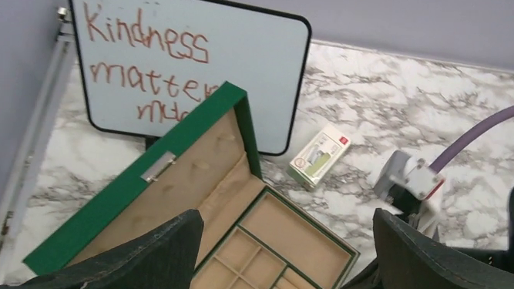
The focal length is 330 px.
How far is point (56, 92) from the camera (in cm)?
53.5
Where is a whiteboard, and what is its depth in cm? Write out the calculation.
Position in the image: (169, 41)
Endpoints: (79, 51), (301, 83)
Apparent size = sqrt((301 - 79)^2 + (83 - 51)^2) = 224 px
Actual size ≈ 29.5 cm
Distance from the camera = focal length * actual size / apparent size = 330 * 29.5 / 224 = 43.5 cm
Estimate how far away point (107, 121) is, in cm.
48.7
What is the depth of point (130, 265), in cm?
8.6
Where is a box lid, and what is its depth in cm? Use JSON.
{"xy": [85, 224], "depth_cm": 25.5}
